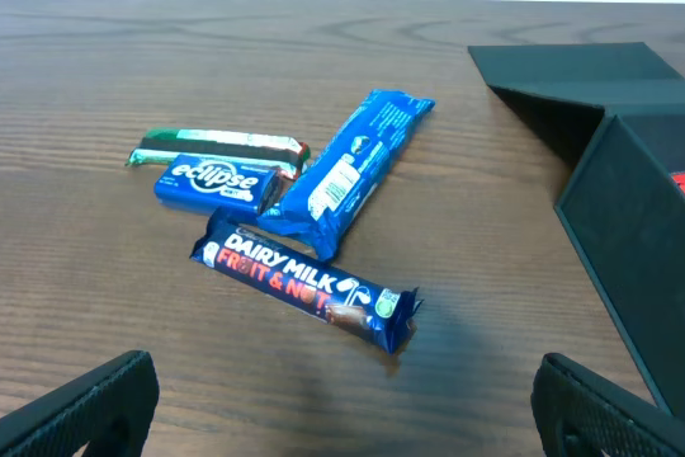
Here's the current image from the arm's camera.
(1) So is the green bar at (218, 144) left of the fingers, or right of them?
Solution: Left.
(2) What's the distance between the gripper's fingertips and the blue Eclipse pack at (218, 182), in centimetres?
Solution: Around 21.3 cm.
(3) is the gripper right of the Dairy Milk bar at (301, 282)
Solution: Yep.
(4) How far in the gripper's pointing direction does the long blue packet at (352, 172) lie beyond the fingertips, in centimetres?
Solution: Around 18.0 cm.
(5) Can you tell how far the green bar at (218, 144) is from the camera, in centimetres?
Solution: Around 31.1 cm.
(6) In the left-right direction, how far is the long blue packet at (352, 172) from the fingers, in centimetres?
Solution: 0.7 cm right.
